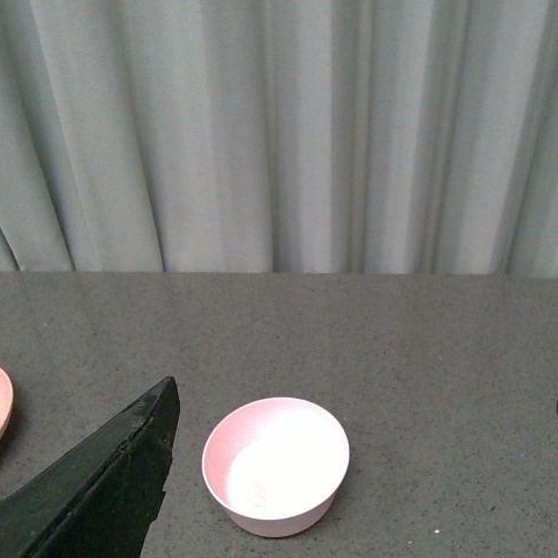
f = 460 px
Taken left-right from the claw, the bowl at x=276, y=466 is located 5.0 cm to the left.
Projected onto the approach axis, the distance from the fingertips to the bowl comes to 20.9 cm.
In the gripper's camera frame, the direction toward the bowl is down.
